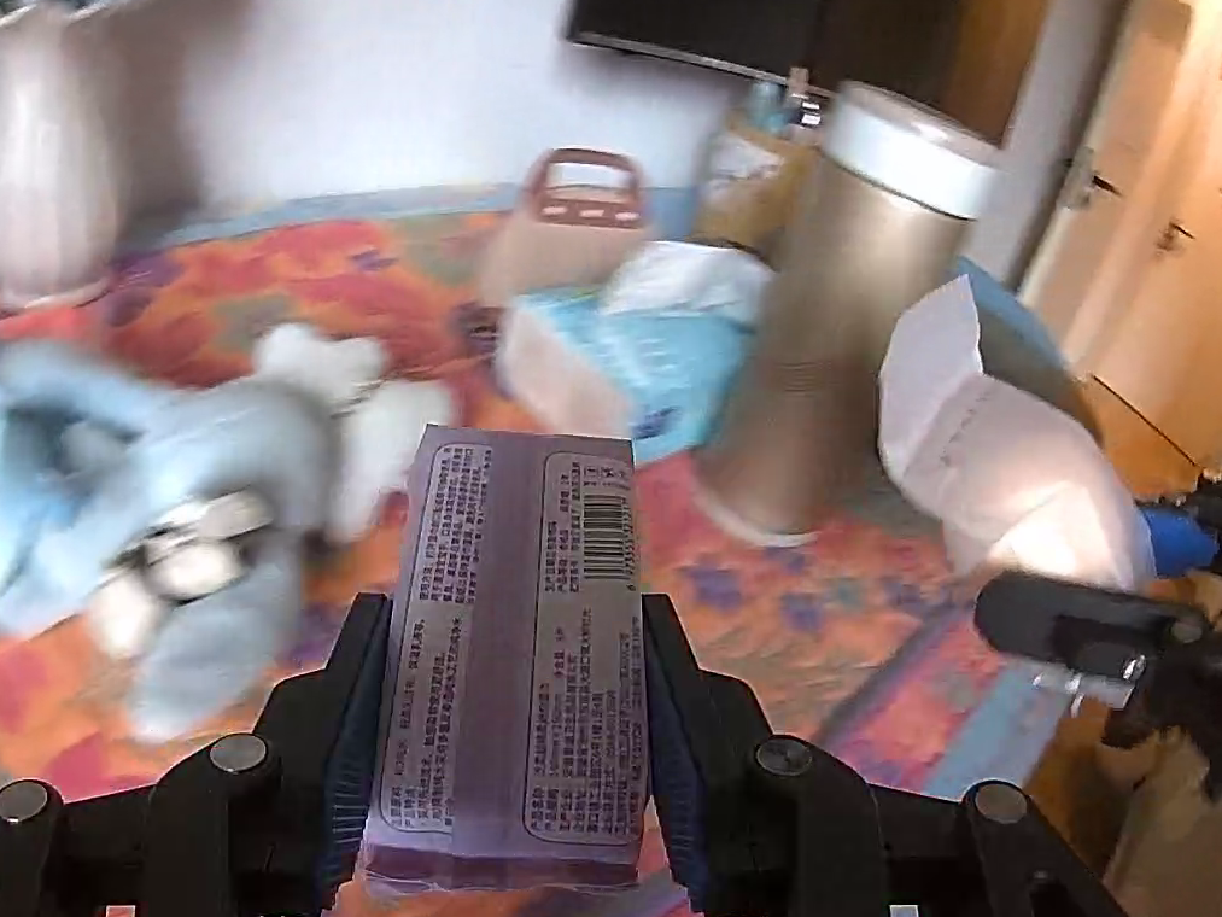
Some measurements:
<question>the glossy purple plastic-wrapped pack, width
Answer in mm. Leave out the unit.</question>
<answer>36</answer>
